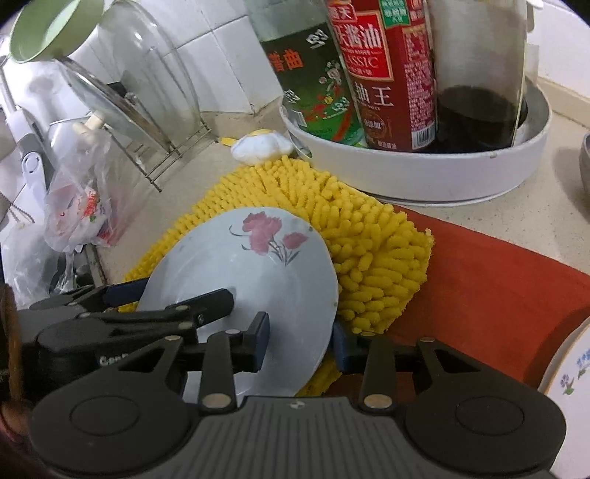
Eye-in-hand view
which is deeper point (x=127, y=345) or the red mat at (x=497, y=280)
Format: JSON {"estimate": "red mat at (x=497, y=280)"}
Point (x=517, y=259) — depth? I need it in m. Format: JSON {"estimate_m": 0.151}
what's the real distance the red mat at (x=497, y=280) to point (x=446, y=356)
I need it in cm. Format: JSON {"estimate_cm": 11.6}
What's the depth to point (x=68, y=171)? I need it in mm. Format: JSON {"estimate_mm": 229}
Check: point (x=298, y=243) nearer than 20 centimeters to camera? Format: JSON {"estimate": true}
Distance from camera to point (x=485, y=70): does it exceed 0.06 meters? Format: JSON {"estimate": true}
